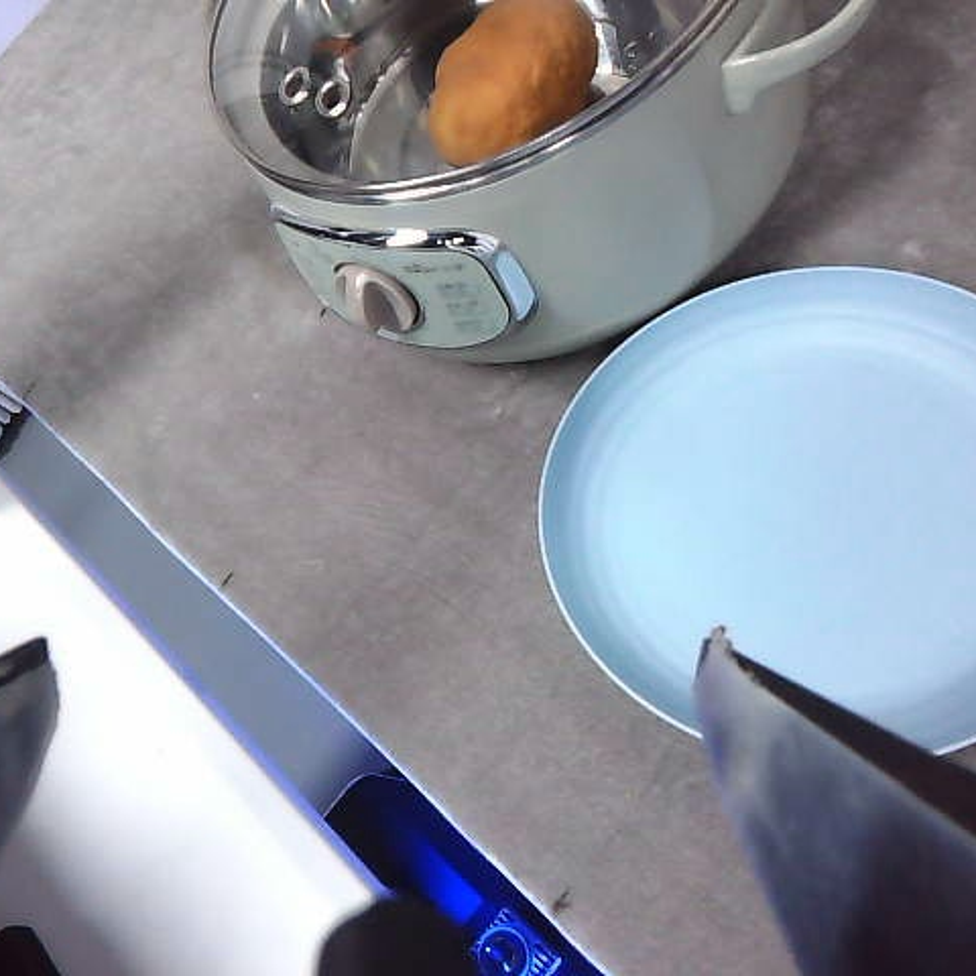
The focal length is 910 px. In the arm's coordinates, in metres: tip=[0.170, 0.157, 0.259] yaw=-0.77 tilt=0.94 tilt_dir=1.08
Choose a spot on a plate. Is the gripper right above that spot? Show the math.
Plate: at (791, 499)
Going straight down, the gripper lands at: (618, 874)
Gap right in the picture ~ 0.086 m
Gap up in the picture ~ 0.132 m
Picture right, in the arm's axes = (cos(yaw), sin(yaw)) = (cos(-0.77), sin(-0.77)) = (0.718, -0.696)
Picture up, in the arm's axes = (-sin(yaw), cos(yaw)) = (0.696, 0.718)
Move = gap right * picture right + gap up * picture up = 0.086 * (0.718, -0.696) + 0.132 * (0.696, 0.718) = (0.154, 0.035) m
New position = tip + move = (0.170, 0.157) + (0.154, 0.035) = (0.324, 0.192) m
Distance to move = sqrt(0.154**2 + 0.035**2) = 0.158 m
Lined up (within 0.02 m)? 0.158 >= 0.02, so no
